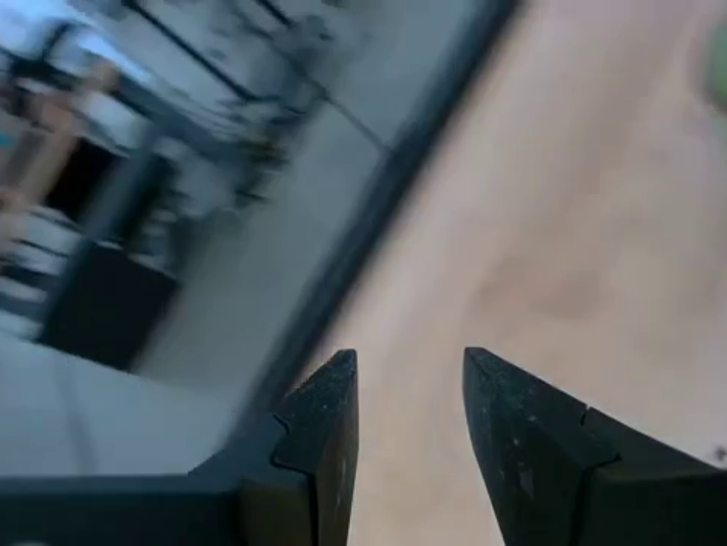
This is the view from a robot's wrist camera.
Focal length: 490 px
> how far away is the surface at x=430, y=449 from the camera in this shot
Depth: 0.323 metres.
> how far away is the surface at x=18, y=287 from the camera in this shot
Depth: 2.596 metres.
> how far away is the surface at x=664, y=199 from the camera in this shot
Depth: 0.299 metres.
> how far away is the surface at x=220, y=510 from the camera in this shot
Depth: 0.035 metres.
